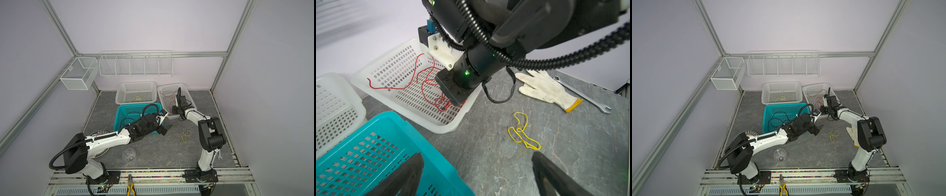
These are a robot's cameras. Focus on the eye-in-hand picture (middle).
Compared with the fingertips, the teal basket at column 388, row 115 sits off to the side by 17 centimeters to the left.
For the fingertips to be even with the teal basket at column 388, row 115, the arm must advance 13 centimeters.
